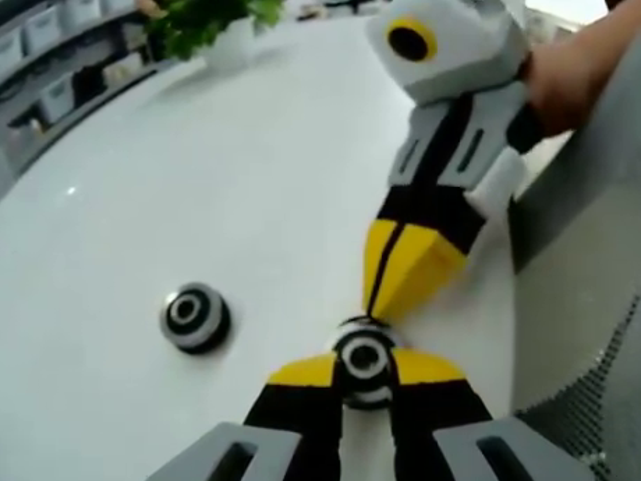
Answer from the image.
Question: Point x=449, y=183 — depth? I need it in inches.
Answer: 4.6 in

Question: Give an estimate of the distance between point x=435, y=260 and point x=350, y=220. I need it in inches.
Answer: 3.9 in

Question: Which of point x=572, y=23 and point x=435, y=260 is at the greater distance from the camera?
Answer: point x=572, y=23

